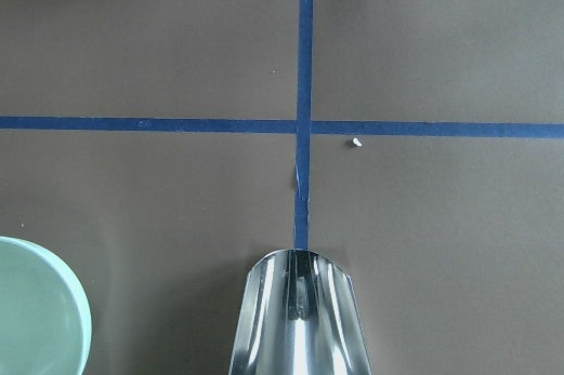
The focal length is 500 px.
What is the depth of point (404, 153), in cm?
36.1
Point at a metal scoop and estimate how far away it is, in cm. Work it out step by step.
Location: (300, 338)
Opposite edges: (238, 322), (359, 322)
Apparent span = 359 - 238 = 121 px
Physical span ≈ 8.3 cm
Depth = focal length · physical span / apparent span = 500 · 8.3 / 121 = 34.3 cm
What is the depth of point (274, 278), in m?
0.351
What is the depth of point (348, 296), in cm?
34.8
